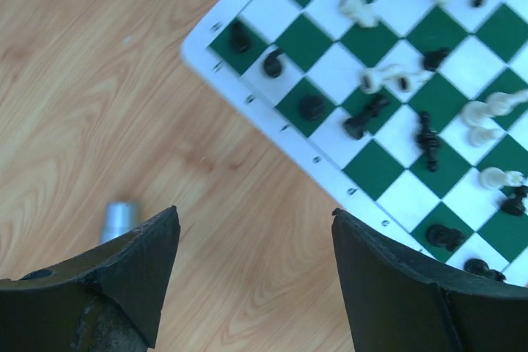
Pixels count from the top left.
the black pawn located at (238, 37) axial distance ahead of gripper:
6 inches
the board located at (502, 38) axial distance ahead of gripper:
6 inches
TCP lateral offset to the board:
8 inches right
